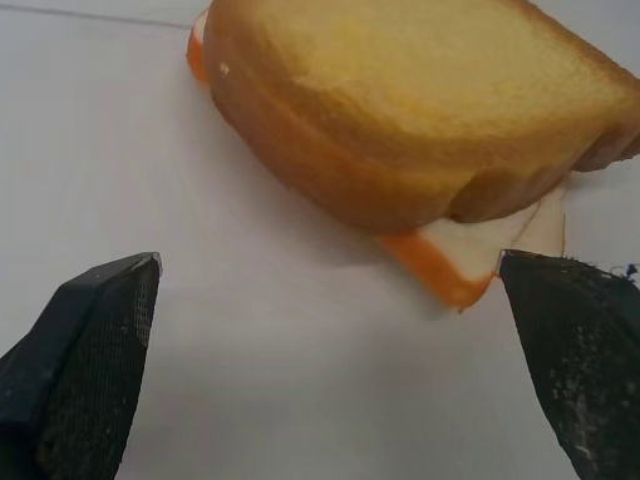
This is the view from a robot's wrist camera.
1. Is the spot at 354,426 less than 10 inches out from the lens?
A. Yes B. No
A. Yes
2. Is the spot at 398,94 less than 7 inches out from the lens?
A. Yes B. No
A. Yes
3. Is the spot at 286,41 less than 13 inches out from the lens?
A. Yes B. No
A. Yes
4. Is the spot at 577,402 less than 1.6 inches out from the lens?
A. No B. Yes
A. No
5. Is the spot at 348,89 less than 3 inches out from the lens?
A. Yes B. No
B. No
